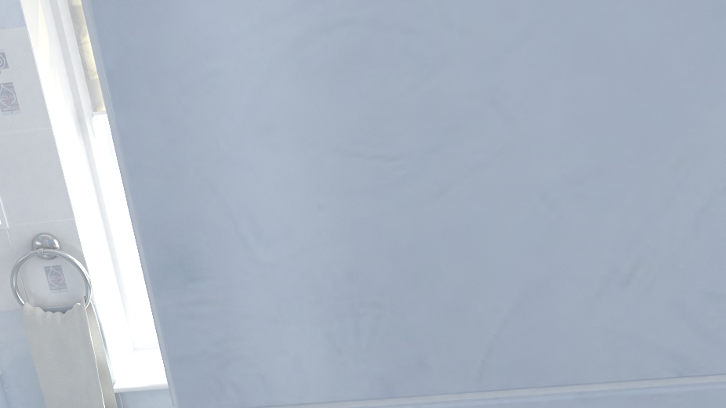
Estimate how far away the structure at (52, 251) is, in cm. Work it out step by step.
Edges: (10, 278), (90, 278)
Actual size ≈ 28.2 cm
Size in pixels = 90 - 10 = 80 px
Focal length ≈ 700 px
Depth = focal length × actual size / size in pixels = 700 × 28.2 / 80 = 246.8 cm
